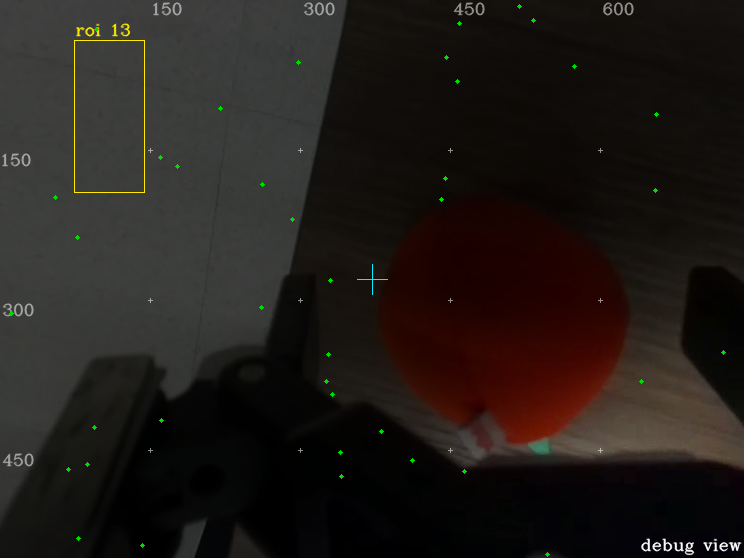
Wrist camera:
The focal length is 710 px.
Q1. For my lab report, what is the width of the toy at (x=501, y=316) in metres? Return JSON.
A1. {"value_m": 0.051}

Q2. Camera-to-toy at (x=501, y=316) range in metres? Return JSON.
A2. {"value_m": 0.138}

